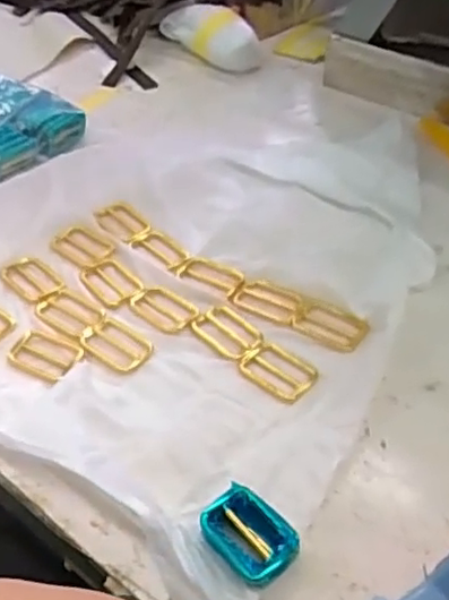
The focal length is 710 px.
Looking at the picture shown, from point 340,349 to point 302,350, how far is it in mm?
23

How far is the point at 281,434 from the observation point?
396mm

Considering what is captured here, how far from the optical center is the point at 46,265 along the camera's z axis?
50.8cm

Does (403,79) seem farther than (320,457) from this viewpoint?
Yes

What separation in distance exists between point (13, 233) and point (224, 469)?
242 mm

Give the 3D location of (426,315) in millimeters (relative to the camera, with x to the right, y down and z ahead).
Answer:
(129, 10, 464)

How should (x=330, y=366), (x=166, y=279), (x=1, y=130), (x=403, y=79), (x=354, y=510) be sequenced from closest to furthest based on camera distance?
(x=354, y=510)
(x=330, y=366)
(x=166, y=279)
(x=1, y=130)
(x=403, y=79)

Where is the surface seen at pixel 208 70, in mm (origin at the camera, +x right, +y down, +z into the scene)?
(-16, -228, 729)

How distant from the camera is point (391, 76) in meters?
0.642

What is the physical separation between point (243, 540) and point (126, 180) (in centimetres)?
31.3

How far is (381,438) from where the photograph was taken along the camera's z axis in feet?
1.293

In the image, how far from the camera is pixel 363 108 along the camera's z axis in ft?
2.148

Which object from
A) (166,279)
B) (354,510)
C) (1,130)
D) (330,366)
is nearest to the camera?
(354,510)

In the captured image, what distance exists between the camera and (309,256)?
0.485m

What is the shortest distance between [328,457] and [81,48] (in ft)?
1.835

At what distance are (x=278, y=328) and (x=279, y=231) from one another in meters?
0.082

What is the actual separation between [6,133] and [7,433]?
0.988 feet

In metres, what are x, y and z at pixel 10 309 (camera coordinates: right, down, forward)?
(-0.144, 0.007, 0.474)

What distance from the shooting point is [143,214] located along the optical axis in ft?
1.761

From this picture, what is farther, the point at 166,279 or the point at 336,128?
the point at 336,128

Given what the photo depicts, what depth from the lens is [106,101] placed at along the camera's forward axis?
706 mm

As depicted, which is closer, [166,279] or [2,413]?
[2,413]

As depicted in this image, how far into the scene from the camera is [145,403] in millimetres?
416
